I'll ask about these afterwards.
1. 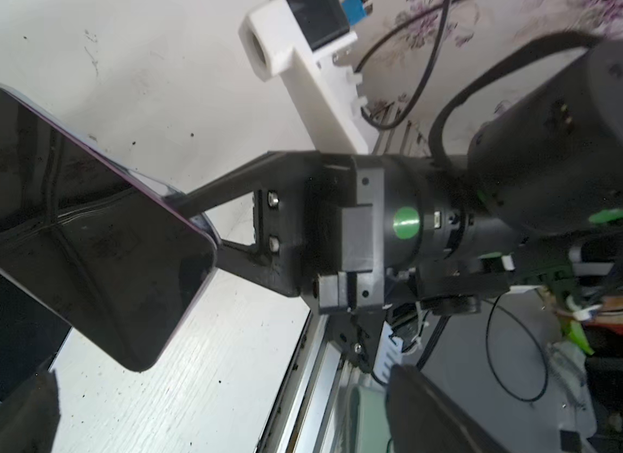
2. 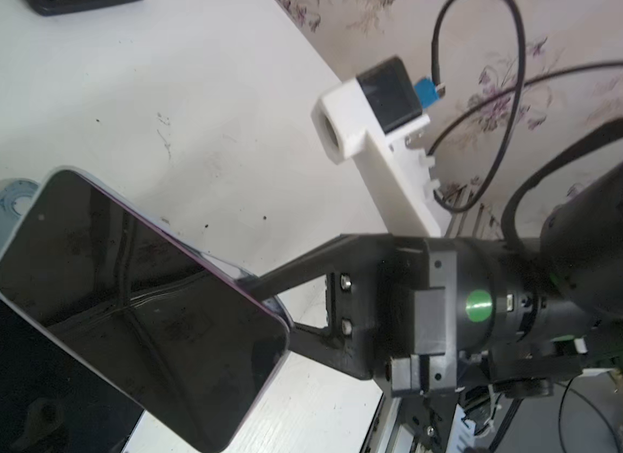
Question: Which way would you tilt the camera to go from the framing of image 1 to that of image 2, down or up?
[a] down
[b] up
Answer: b

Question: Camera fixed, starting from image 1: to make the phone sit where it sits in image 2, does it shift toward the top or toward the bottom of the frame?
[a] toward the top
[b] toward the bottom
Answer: b

